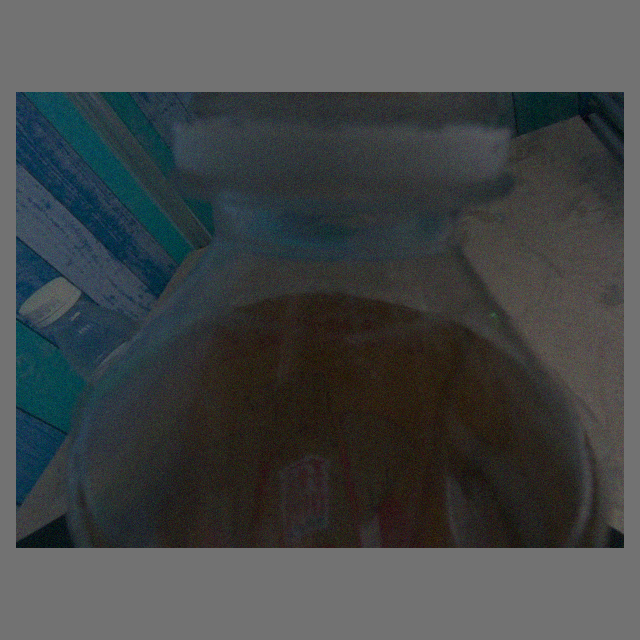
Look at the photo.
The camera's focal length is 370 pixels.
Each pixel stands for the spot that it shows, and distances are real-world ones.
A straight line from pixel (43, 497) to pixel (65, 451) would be 0.056 m long.
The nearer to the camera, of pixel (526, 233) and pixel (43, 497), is pixel (526, 233).
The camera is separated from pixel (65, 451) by 0.451 m.
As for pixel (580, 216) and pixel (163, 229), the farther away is pixel (163, 229).
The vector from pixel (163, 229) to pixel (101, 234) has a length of 0.140 m.
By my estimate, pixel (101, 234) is 0.637 m from the camera.
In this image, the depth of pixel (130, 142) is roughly 0.683 m.
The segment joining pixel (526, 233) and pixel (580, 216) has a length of 0.049 m.
